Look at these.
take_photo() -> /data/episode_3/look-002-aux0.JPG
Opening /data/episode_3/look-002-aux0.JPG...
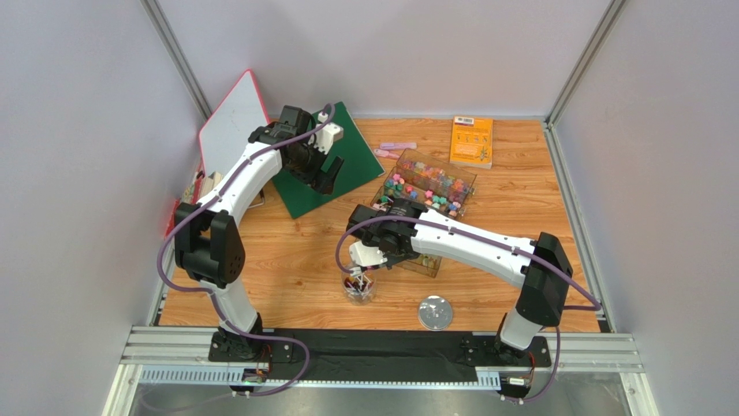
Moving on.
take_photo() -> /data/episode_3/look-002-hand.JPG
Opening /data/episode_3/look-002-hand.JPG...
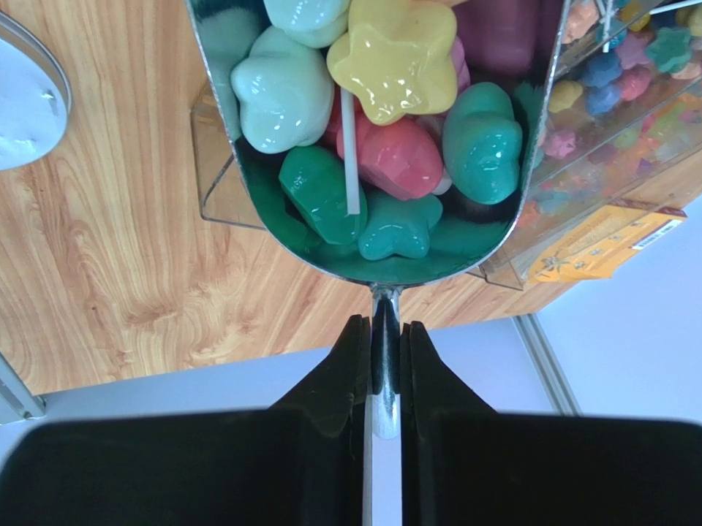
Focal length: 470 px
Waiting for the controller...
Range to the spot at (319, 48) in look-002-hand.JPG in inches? 4.0
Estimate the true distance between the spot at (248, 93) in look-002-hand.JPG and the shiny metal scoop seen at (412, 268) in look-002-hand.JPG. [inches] 2.2
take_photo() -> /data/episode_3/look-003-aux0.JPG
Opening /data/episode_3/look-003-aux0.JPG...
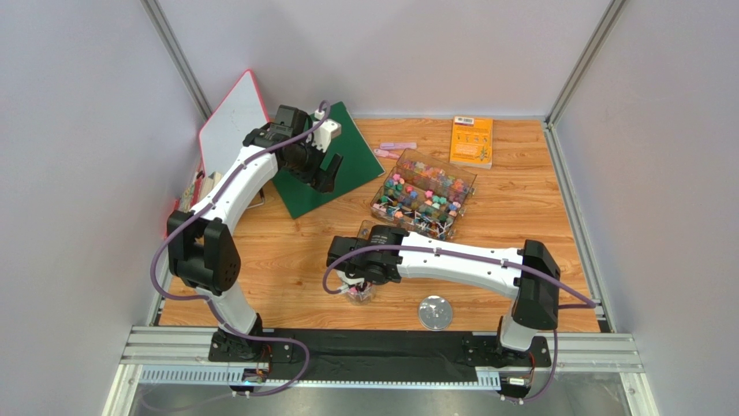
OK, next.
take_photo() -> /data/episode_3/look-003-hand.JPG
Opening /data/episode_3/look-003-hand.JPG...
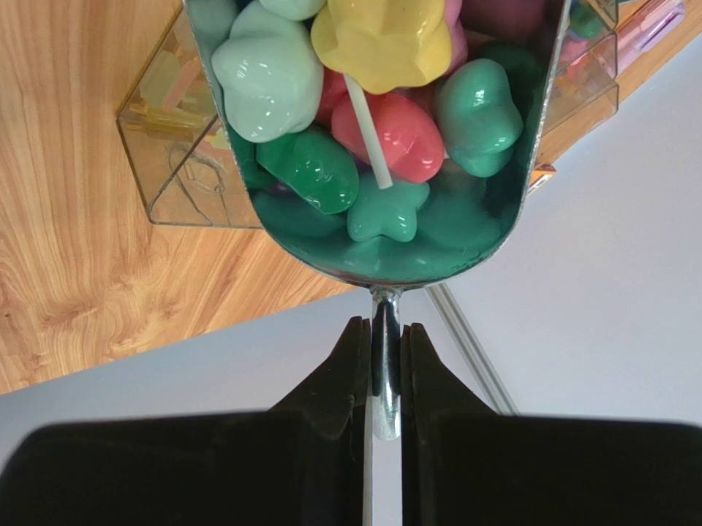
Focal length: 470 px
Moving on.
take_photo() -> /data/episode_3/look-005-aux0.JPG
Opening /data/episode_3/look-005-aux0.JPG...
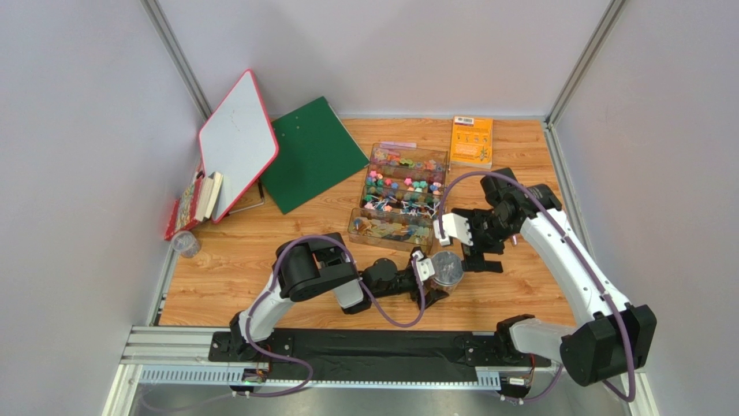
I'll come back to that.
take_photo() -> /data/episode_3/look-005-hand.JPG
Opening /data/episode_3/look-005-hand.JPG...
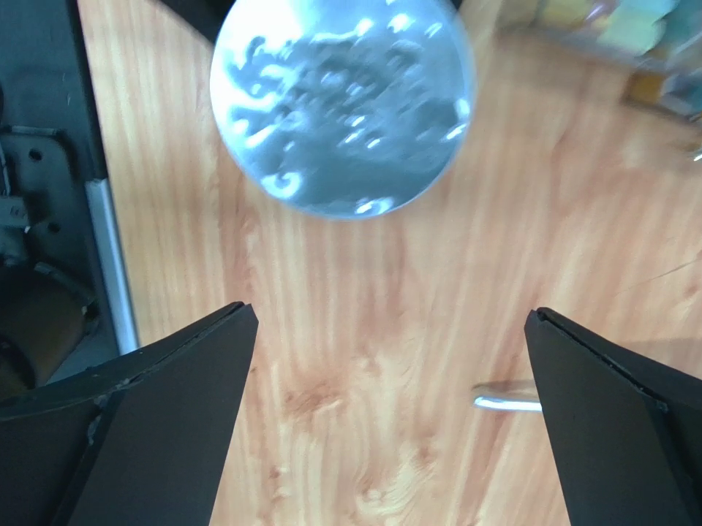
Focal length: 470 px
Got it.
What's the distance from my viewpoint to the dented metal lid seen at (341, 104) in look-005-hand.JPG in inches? 6.1
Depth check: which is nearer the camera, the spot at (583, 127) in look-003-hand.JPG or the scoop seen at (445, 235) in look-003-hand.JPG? scoop seen at (445, 235) in look-003-hand.JPG
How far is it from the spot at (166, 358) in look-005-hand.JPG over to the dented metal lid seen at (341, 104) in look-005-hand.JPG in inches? 3.8
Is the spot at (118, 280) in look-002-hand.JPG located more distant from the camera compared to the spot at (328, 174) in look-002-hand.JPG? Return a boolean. true
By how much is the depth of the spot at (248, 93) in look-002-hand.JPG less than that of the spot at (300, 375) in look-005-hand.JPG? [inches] 9.2
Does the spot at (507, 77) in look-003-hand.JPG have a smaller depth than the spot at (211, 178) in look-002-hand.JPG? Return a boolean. true
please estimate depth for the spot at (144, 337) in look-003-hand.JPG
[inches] 21.7
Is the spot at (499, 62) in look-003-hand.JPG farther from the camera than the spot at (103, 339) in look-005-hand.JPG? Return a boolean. false
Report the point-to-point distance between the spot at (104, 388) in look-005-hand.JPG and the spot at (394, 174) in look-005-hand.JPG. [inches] 4.3
